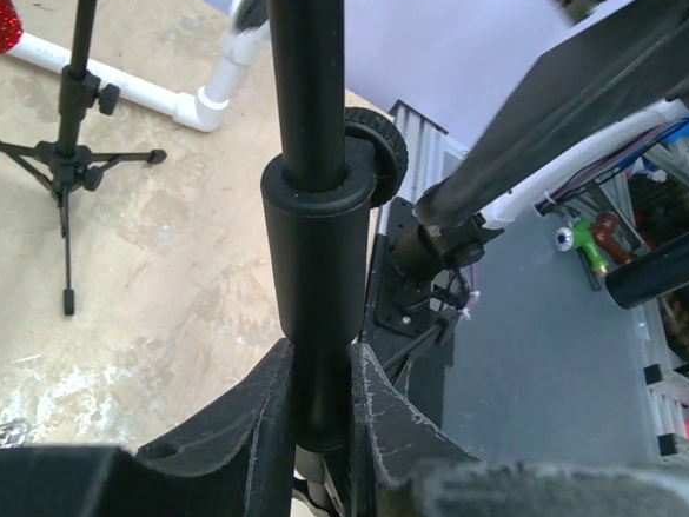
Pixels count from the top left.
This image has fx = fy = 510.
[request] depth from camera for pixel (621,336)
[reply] Approx. 80.9 cm
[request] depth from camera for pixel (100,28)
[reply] Approx. 58.0 cm
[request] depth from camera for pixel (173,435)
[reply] Approx. 8.1 cm
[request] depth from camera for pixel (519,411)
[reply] Approx. 61.6 cm
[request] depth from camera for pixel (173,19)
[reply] Approx. 64.7 cm
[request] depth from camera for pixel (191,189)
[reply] Approx. 54.0 cm
